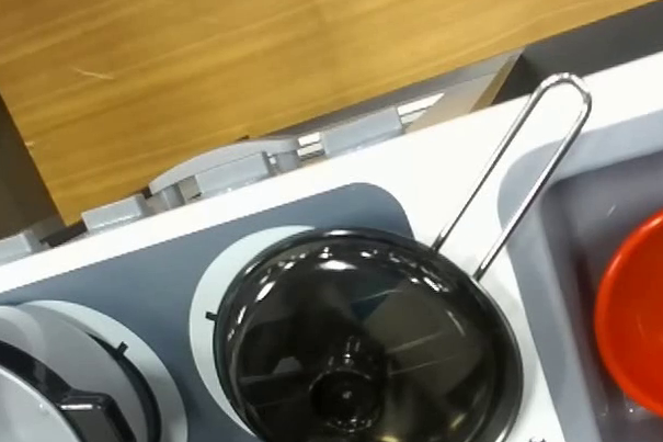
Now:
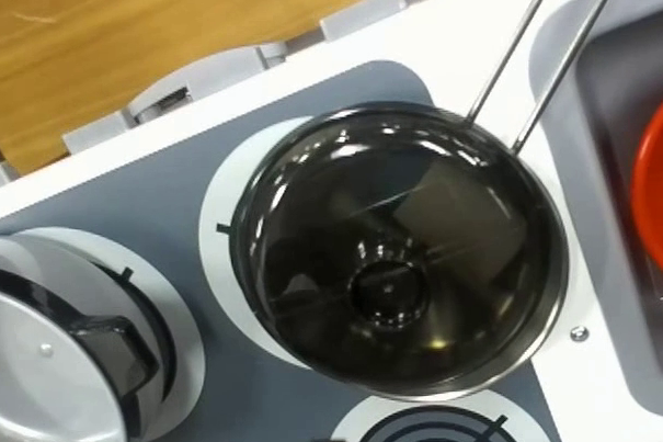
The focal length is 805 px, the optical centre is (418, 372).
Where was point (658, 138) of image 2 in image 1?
[621, 268]
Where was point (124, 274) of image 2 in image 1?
[119, 349]
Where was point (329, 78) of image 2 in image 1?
[318, 193]
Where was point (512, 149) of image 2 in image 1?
[473, 277]
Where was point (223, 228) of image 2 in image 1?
[210, 316]
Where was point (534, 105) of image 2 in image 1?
[498, 236]
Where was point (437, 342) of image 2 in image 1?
[396, 439]
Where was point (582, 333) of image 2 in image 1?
out of view
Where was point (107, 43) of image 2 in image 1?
[156, 102]
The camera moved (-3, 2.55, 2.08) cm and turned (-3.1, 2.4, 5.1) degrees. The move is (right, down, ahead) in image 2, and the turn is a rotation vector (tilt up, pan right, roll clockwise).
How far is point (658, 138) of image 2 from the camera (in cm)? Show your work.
Match in image 1: (621, 268)
Lens distortion: small
Without the rotation = (621, 268) rotated by (3.1, -2.4, -5.1) degrees = (575, 208)
Shift in x = 575 - 658 = -83 px
Pixels from centre = 575 - 418 = 157 px
Depth = (focal length * move right - pixels from centre * move ahead) / shift = (805 * (-3) - 157 * 2.08) / (-83) = (-2415 - 326.56) / (-83) = -2741.56 / (-83) = 33.0 cm
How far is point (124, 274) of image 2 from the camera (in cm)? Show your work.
Match in image 1: (119, 349)
Lens distortion: small
Without the rotation = (119, 349) rotated by (3.1, -2.4, -5.1) degrees = (77, 333)
Shift in y = 333 - 274 = 59 px
Pixels from centre = 333 - 372 = -39 px
Depth = (focal length * move down - pixels from centre * move ahead) / shift = (805 * 2.55 - (-39) * 2.08) / 59 = (2052.75 - (-81.12)) / 59 = 2133.87 / 59 = 36.2 cm
